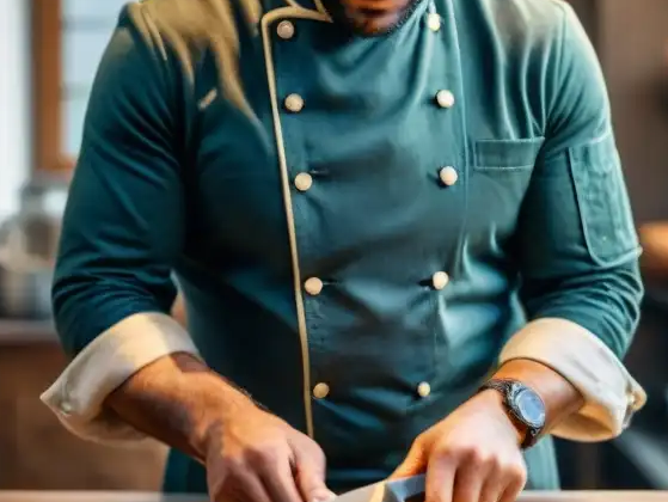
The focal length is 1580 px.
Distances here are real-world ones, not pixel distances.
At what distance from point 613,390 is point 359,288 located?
0.98ft

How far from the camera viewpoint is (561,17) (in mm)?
1814

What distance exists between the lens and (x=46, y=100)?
16.7 ft

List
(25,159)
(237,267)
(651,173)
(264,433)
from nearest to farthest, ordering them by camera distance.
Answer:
1. (264,433)
2. (237,267)
3. (651,173)
4. (25,159)

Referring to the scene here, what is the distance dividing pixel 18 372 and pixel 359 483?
2.75 m

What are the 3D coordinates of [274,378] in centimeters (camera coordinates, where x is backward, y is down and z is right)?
(-184, 15, -7)

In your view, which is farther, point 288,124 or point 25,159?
point 25,159

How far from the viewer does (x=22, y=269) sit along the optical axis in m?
4.47

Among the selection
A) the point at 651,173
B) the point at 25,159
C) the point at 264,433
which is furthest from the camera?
the point at 25,159

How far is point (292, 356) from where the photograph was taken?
1814 millimetres

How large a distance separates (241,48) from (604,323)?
504 mm

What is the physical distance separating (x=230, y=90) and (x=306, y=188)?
5.5 inches

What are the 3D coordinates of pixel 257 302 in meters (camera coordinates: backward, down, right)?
(-1.80, 0.06, -0.09)

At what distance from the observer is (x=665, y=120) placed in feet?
13.4

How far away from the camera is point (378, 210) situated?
5.74ft

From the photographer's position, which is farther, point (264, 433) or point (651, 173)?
point (651, 173)

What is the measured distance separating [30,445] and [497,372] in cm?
294

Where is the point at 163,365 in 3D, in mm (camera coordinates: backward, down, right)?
(-1626, 116, -173)

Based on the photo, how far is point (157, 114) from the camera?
5.63 feet

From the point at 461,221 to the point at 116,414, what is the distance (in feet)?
1.41

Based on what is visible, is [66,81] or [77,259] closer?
[77,259]

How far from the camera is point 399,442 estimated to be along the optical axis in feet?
6.03

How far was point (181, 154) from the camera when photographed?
1.76 meters
